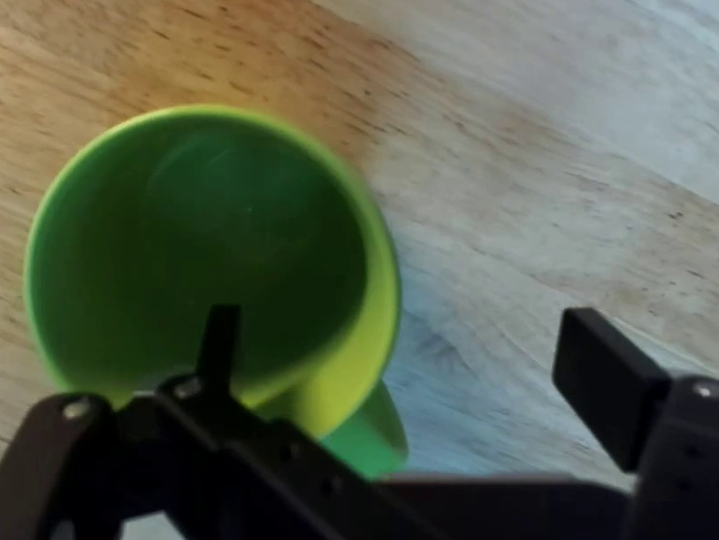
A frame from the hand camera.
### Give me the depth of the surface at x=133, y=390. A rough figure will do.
Approximately 0.16m.

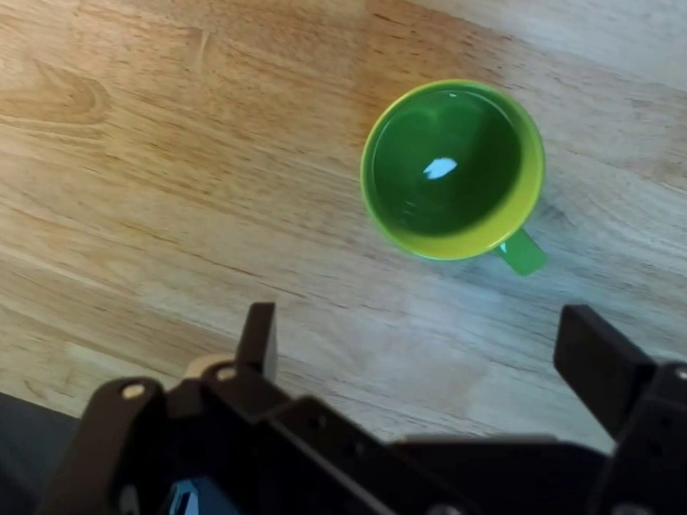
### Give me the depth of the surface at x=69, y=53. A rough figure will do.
Approximately 0.34m.

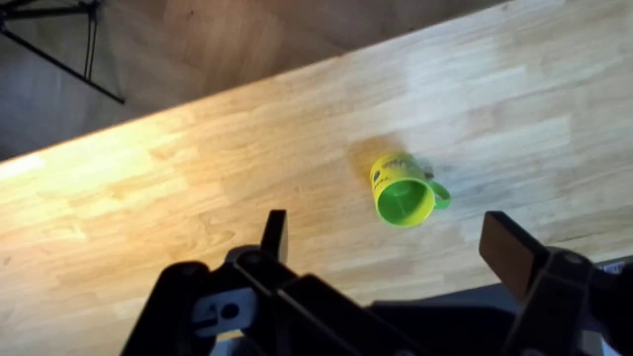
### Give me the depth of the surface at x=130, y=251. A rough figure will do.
Approximately 0.70m.

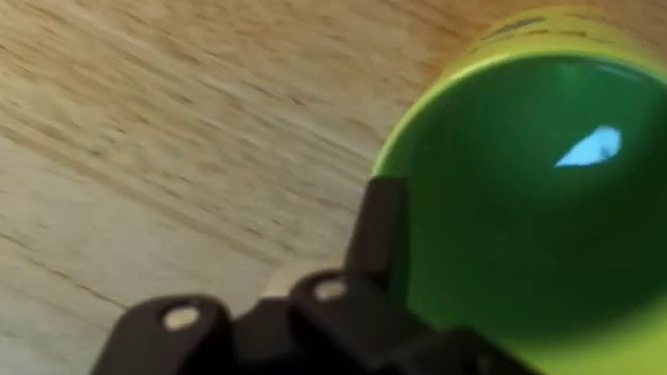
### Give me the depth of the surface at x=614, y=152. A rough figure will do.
Approximately 0.25m.

